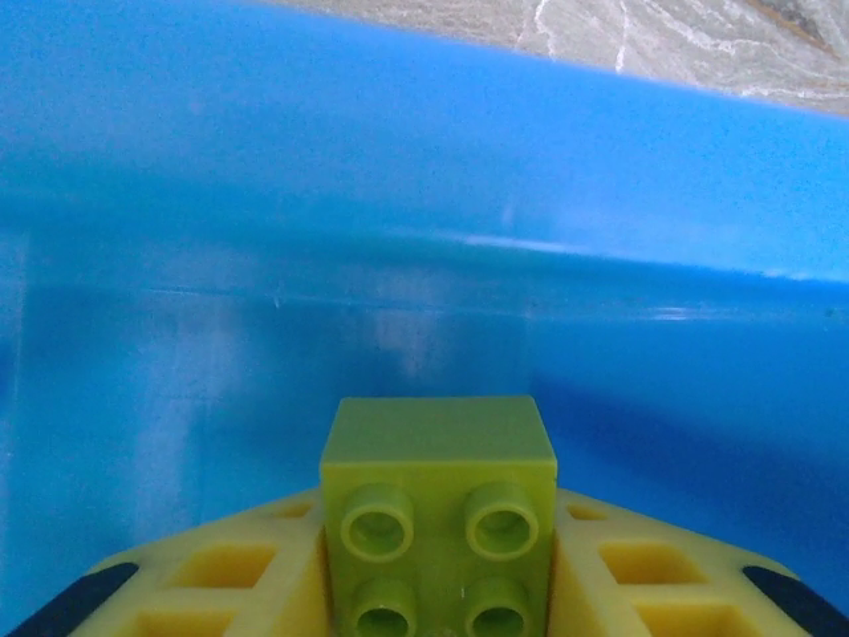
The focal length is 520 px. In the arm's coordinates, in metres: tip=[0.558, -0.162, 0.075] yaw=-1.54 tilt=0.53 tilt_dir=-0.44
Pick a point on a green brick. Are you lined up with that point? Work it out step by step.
Green brick: pixel (438, 458)
Going straight down, the gripper lands at: (438, 515)
Error right in the picture ≈ -0.006 m
Error up in the picture ≈ 0.015 m
Picture right, in the arm's axes = (cos(yaw), sin(yaw)) = (cos(-1.54), sin(-1.54)) = (0.031, -1.000)
Picture up, in the arm's axes = (-sin(yaw), cos(yaw)) = (1.000, 0.031)
Move = error right × picture right + error up × picture up = -0.006 × (0.031, -1.000) + 0.015 × (1.000, 0.031) = (0.015, 0.006) m
Goal = tip + move = (0.558, -0.162) + (0.015, 0.006) = (0.573, -0.156) m
Distance to move = √(0.015² + 0.006²) = 0.016 m
Lined up (within 0.02 m)? 0.016 < 0.02, so yes
